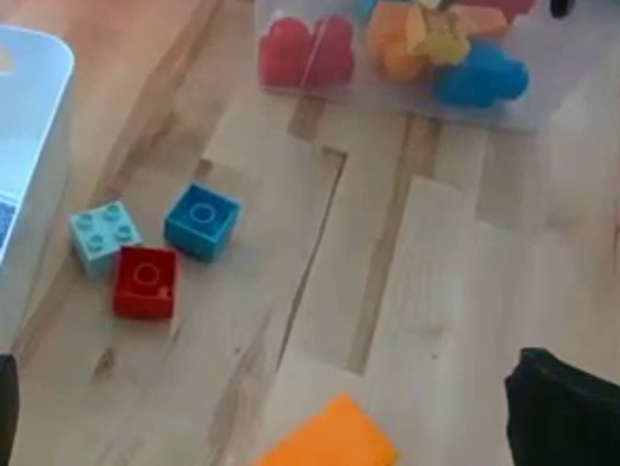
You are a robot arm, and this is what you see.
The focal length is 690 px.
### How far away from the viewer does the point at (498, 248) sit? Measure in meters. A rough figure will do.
0.44

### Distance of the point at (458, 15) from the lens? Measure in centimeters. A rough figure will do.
43

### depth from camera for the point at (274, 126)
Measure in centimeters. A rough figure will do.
47

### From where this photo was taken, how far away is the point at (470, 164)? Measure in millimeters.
483

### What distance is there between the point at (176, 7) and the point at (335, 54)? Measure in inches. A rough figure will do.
6

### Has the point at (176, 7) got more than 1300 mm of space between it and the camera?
Nope.

